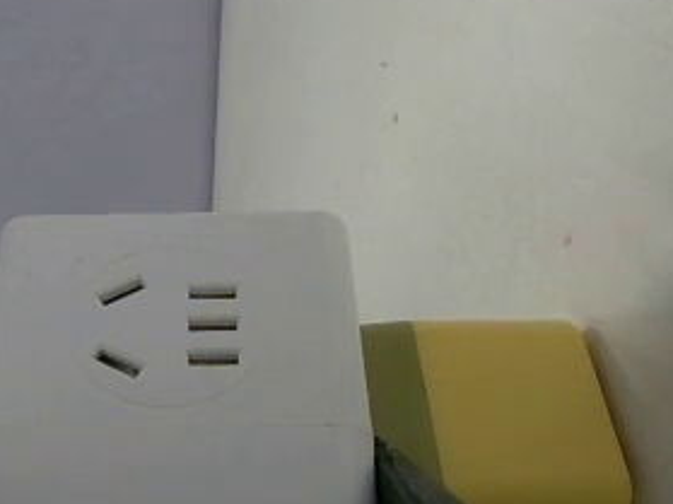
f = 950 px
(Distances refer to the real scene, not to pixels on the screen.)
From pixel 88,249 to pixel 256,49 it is 17 in.
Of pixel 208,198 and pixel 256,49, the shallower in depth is pixel 256,49.
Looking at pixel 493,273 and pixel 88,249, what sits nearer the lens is pixel 88,249.
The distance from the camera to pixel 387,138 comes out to 12 in.
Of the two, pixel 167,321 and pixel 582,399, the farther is pixel 582,399.
